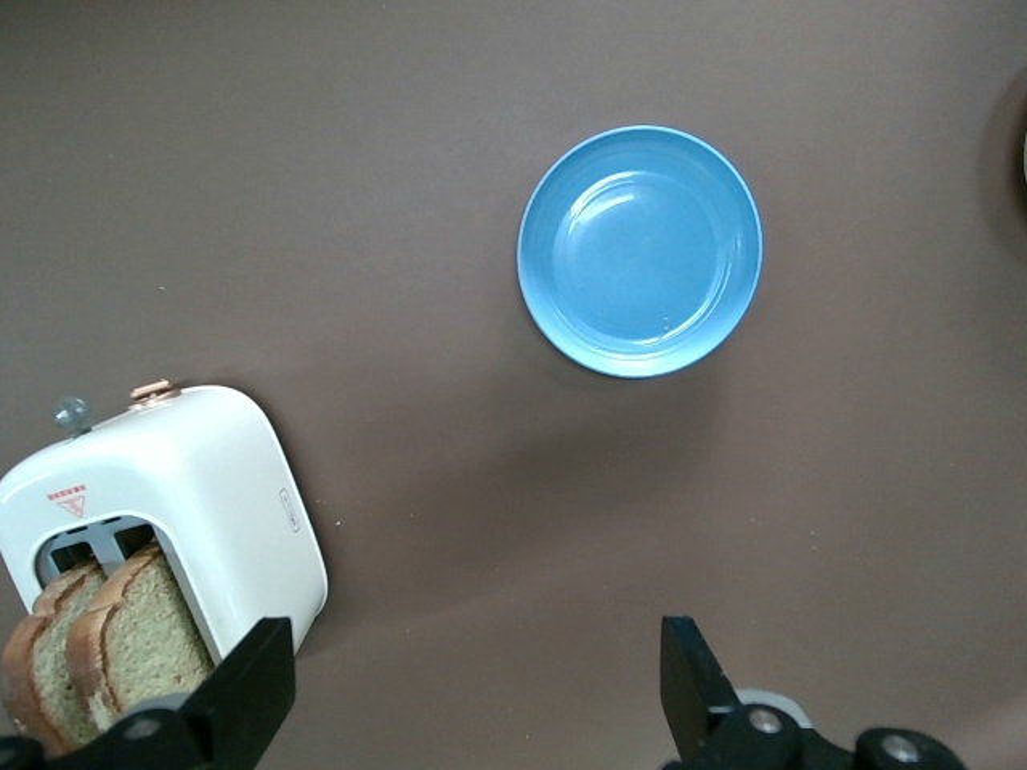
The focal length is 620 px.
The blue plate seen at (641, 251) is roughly 19.8 cm across.
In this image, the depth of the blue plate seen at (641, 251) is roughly 51.6 cm.
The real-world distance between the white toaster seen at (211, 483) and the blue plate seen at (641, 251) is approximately 36.9 cm.
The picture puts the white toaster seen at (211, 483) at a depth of 41.0 cm.
